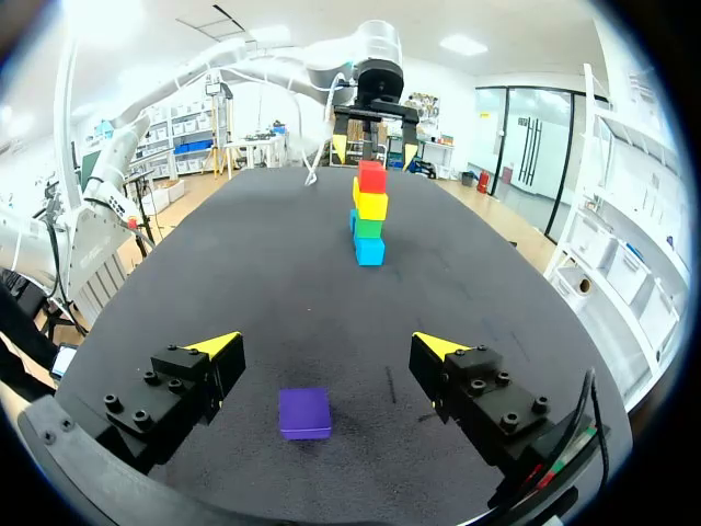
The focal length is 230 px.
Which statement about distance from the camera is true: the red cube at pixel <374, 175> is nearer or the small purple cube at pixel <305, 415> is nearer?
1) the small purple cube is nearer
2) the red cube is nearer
1)

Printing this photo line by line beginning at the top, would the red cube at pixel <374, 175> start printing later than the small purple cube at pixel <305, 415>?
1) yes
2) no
2)

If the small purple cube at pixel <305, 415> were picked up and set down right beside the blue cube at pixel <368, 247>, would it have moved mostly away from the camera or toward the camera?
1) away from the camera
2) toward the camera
1)

